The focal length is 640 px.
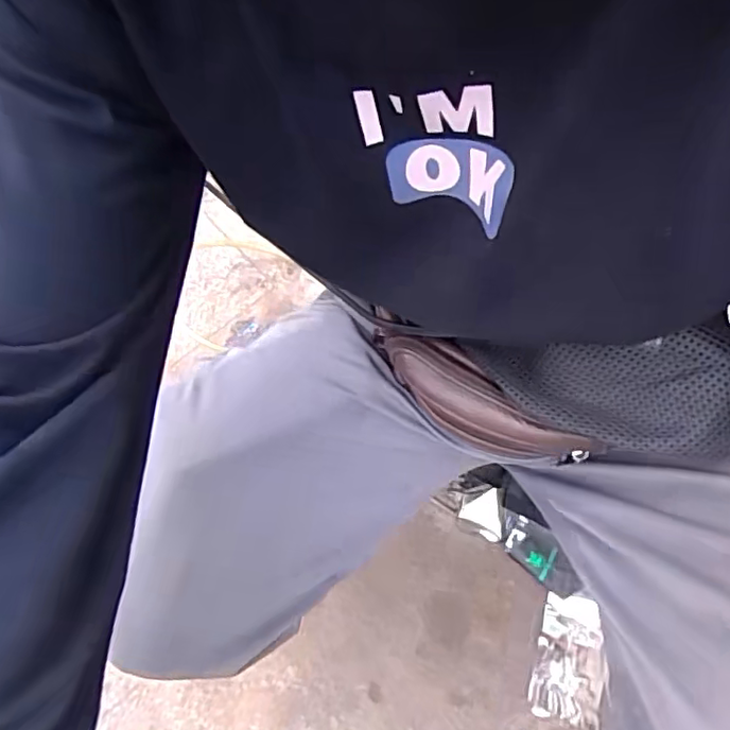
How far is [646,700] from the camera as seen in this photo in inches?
13.52

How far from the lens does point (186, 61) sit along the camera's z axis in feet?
0.828

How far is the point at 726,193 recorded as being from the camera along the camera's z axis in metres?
0.225

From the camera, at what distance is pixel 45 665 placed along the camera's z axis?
276 millimetres

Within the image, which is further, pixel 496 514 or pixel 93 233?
pixel 496 514

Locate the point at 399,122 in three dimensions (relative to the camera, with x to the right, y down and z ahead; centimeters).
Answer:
(1.4, -10.1, 27.1)

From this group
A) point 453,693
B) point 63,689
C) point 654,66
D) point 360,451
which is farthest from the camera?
point 453,693

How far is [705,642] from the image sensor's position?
0.315m

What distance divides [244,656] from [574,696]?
1.372ft

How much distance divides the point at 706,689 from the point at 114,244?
0.340 m

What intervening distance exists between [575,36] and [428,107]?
0.239 feet

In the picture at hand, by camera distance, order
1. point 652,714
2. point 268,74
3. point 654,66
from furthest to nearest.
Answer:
point 652,714 → point 268,74 → point 654,66

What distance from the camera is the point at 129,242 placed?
291 millimetres

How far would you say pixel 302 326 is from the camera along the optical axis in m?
0.518

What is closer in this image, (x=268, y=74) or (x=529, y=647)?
(x=268, y=74)

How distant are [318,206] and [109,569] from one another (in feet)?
0.668

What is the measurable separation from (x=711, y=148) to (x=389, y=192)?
13.9 centimetres

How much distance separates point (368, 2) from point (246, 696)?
0.720 m

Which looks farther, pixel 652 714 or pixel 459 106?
pixel 652 714

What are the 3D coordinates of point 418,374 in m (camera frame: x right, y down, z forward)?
(0.034, 0.006, 0.414)

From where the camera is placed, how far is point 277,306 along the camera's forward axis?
948mm

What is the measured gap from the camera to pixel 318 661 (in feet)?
2.418

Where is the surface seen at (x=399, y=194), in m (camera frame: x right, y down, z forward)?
(0.016, -0.081, 0.308)
